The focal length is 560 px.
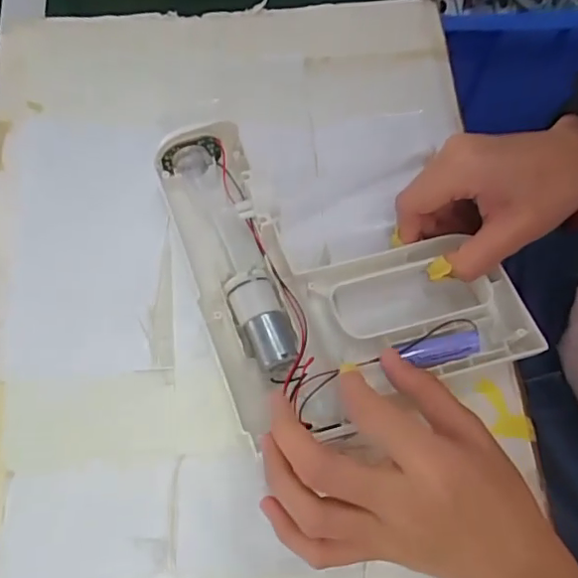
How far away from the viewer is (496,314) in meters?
0.342

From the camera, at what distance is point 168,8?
445mm

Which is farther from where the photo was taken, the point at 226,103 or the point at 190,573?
the point at 226,103

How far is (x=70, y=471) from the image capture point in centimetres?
31.5

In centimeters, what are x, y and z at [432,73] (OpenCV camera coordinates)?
(10.6, -15.8, 42.4)

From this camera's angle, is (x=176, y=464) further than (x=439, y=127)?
No

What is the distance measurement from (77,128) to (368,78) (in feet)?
0.717

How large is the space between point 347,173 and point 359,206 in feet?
0.092

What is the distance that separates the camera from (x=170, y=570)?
297mm

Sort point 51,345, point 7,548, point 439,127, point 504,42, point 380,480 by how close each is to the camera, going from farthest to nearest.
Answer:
point 504,42 > point 439,127 > point 51,345 > point 7,548 > point 380,480

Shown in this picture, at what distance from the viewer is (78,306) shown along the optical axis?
1.191 feet

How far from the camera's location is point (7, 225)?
14.84 inches

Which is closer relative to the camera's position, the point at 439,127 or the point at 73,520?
the point at 73,520

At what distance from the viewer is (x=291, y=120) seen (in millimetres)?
418

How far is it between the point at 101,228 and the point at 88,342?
3.20 inches

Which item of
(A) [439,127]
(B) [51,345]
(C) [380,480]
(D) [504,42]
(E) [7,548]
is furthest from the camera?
(D) [504,42]

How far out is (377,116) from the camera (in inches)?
16.42

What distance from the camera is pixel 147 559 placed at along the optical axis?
29.8cm

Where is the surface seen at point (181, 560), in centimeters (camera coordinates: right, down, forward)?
(-6.0, 15.1, 30.0)

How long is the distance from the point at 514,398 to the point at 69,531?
27.3 cm

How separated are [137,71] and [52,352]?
0.226m

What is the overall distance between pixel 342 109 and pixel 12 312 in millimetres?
272

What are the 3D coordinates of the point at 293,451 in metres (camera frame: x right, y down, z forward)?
(0.002, 0.073, 0.247)
